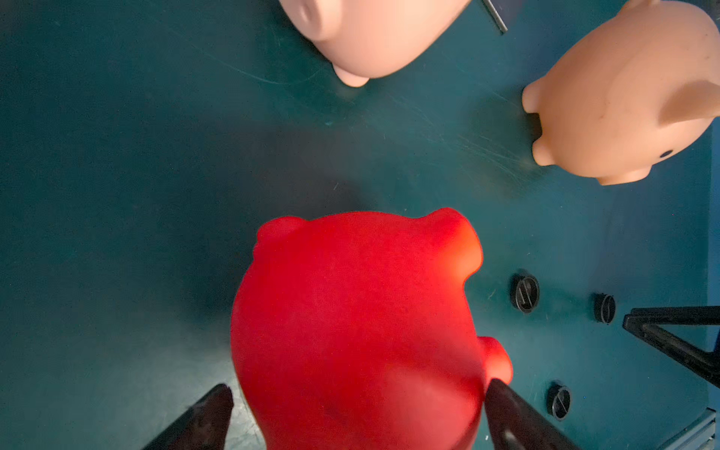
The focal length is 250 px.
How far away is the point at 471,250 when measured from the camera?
0.096m

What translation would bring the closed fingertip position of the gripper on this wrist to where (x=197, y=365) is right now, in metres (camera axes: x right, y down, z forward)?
(-0.087, 0.017, 0.042)

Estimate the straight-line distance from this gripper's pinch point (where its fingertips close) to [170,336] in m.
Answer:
0.104

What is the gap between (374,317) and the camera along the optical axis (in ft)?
0.264

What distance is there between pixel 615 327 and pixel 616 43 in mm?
317

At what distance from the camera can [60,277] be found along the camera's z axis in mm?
115

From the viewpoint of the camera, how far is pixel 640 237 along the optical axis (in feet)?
1.131

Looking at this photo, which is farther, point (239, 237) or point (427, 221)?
point (239, 237)

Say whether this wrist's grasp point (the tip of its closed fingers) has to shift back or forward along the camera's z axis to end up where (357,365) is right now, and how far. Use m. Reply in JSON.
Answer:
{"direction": "back", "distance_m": 0.019}

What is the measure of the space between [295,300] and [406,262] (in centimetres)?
4.0

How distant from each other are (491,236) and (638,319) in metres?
0.205

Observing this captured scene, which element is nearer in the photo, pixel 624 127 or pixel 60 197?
pixel 60 197

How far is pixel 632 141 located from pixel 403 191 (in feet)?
0.536

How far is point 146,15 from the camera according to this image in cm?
12.6

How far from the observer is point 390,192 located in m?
0.184

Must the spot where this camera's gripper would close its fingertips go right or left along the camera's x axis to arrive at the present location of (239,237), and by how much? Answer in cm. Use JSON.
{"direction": "left", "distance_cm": 6.7}

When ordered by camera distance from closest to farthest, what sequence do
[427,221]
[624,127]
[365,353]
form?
[365,353]
[427,221]
[624,127]

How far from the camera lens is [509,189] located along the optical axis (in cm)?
23.5

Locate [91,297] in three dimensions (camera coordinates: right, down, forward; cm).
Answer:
(-12.6, 2.9, 11.9)

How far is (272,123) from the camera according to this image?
15.0cm

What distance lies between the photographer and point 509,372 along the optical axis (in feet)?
0.331

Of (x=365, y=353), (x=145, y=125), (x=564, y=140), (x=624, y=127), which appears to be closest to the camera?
(x=365, y=353)

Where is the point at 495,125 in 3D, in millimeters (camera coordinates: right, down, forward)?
(125, -90, 226)

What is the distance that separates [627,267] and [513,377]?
24.2cm

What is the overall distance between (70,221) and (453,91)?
251 millimetres

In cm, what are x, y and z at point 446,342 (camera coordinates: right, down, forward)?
(2.9, 3.3, 8.0)

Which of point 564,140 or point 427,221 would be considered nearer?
point 427,221
